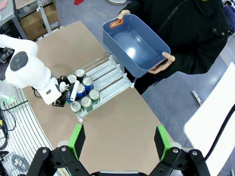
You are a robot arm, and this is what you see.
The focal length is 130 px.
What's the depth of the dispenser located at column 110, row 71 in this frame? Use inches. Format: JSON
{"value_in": 32}

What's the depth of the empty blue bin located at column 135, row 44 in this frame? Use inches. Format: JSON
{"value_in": 24}

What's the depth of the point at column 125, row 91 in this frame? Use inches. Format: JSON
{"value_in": 31}

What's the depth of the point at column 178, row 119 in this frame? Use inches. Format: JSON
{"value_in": 69}

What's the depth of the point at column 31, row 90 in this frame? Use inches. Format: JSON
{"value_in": 28}

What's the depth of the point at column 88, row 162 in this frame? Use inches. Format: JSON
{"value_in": 25}

